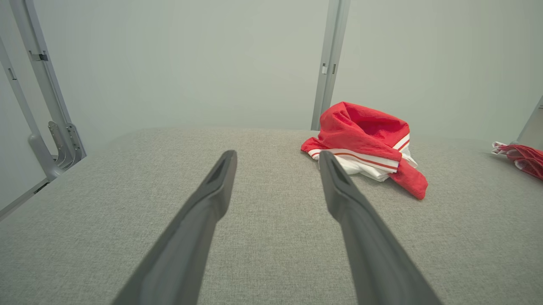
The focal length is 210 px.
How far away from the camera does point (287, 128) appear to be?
85.8 centimetres

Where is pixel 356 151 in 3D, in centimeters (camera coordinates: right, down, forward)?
(13.8, 0.9, 33.4)

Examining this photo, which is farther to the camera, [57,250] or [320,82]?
[320,82]

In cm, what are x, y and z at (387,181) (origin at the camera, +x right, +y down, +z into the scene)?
(19.1, 5.9, 33.6)

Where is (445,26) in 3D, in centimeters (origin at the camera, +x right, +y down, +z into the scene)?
(62.0, -42.6, 70.8)

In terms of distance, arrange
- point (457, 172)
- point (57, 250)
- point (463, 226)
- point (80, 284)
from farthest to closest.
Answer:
point (457, 172), point (463, 226), point (57, 250), point (80, 284)

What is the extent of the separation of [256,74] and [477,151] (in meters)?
0.68

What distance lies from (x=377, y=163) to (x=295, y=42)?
559 mm

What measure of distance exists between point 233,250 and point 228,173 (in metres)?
0.17

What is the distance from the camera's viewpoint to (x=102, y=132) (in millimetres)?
835

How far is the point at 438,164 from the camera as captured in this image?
1.313ft

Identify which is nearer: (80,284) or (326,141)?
(80,284)

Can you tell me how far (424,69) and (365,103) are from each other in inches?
9.65

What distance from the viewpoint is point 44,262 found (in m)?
0.20

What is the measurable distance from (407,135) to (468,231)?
181 mm

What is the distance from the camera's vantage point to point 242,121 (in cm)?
83.8

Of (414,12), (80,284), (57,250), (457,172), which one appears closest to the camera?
(80,284)

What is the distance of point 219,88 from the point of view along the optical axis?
2.542ft

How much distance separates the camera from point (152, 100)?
2.574 feet

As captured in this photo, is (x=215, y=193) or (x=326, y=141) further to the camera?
(x=326, y=141)

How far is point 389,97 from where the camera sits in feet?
2.70

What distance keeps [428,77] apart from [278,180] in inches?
32.53

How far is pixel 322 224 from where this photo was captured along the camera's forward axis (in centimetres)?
25.7
